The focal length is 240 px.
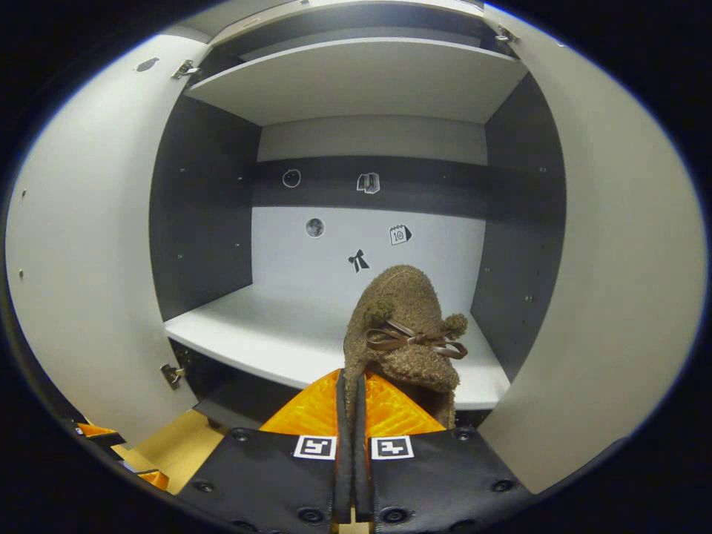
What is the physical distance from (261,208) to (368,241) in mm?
267

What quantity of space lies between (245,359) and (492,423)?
30.9cm

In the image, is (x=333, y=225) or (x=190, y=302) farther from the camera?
(x=333, y=225)

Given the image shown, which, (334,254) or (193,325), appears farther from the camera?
(334,254)

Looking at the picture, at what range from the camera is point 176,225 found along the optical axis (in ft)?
0.994

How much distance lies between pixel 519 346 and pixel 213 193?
1.850 feet

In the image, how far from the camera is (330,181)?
0.462 m

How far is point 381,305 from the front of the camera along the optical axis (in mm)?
148

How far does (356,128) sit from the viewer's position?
422 millimetres

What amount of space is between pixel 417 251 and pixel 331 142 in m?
0.320

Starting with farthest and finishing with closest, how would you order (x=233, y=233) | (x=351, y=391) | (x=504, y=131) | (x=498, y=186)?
(x=233, y=233) → (x=498, y=186) → (x=504, y=131) → (x=351, y=391)

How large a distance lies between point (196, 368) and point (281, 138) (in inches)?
23.18

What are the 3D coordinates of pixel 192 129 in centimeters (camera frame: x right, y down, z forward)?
(-28.2, -27.6, 26.4)

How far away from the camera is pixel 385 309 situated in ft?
0.479

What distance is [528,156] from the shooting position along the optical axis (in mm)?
211

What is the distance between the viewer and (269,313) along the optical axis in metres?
0.405

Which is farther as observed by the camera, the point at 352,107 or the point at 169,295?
the point at 352,107

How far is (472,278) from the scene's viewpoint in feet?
1.467

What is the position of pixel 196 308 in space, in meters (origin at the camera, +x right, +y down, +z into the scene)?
(-0.304, 0.087, 0.371)

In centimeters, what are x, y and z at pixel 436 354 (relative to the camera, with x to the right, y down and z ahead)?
(4.9, 5.9, 12.7)

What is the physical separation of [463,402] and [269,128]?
68.8cm

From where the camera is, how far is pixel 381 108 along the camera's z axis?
14.77 inches

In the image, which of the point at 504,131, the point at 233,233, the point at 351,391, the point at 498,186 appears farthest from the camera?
the point at 233,233
